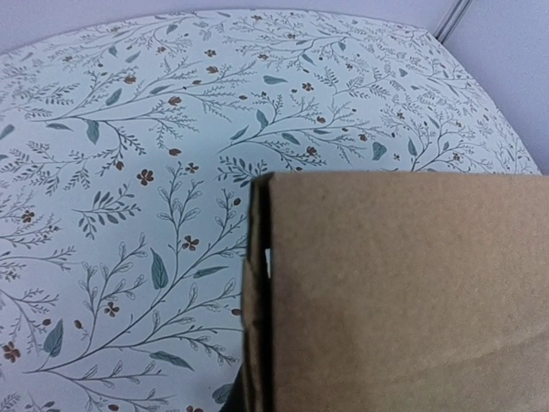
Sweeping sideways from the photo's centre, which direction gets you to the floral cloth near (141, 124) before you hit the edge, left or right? left
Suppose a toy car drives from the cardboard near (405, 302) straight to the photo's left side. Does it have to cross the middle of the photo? yes
